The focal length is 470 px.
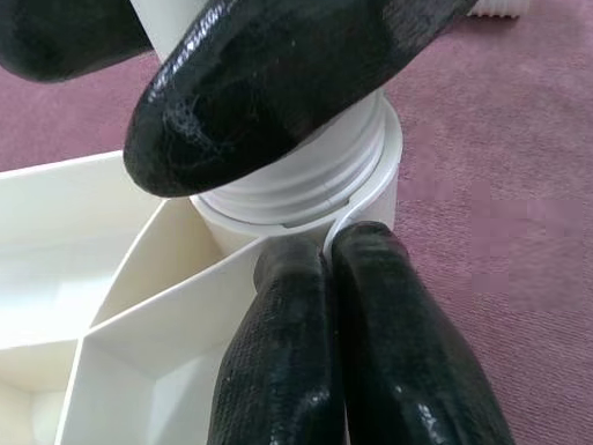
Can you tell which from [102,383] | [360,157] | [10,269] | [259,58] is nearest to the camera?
[259,58]

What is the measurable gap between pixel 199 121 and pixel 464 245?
166mm

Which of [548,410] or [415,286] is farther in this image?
[548,410]

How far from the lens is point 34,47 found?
9.5 cm

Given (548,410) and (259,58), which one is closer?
(259,58)

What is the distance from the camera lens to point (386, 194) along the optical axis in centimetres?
10.3

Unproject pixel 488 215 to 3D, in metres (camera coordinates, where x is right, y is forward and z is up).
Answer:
(0.084, 0.208, 0.003)

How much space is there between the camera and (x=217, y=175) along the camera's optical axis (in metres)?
0.066

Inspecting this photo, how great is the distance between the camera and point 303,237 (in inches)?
3.76

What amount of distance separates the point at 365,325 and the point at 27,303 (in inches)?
6.60

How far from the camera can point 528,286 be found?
0.610 ft

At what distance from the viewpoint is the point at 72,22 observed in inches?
3.72

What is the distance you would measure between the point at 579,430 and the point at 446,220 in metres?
0.092

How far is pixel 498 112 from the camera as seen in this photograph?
0.241 meters

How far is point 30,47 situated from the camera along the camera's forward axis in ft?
0.312

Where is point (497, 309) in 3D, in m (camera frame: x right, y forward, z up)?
(0.078, 0.182, -0.033)

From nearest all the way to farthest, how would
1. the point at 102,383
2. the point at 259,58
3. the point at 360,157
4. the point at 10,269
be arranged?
the point at 259,58
the point at 360,157
the point at 102,383
the point at 10,269

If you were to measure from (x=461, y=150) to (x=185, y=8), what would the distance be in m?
0.190

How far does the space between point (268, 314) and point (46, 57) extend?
7.6 centimetres

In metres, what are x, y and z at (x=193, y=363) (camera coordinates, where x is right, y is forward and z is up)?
(-0.033, 0.149, -0.045)

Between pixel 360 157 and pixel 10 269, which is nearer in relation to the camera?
pixel 360 157

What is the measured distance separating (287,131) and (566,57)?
0.256 metres

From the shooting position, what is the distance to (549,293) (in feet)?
0.599
